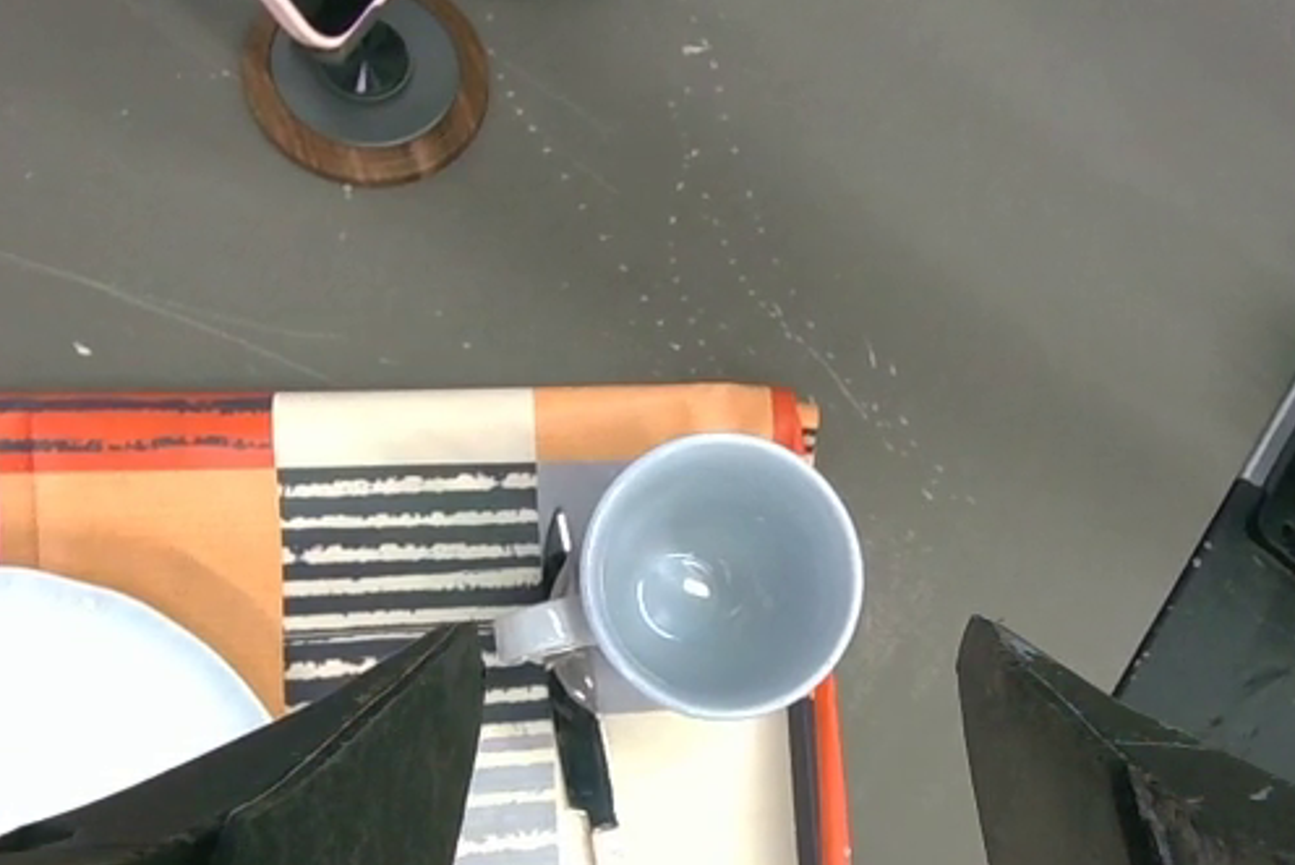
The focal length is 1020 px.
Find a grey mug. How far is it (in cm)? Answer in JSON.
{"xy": [724, 576], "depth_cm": 37.1}
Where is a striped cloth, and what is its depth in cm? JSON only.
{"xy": [126, 453], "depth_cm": 35.0}
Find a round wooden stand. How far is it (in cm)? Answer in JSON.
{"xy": [361, 84], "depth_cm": 39.4}
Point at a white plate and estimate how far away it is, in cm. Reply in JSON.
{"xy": [19, 704], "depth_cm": 32.5}
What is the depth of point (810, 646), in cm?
31.6
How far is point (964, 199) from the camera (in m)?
0.460
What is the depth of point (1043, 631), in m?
0.430
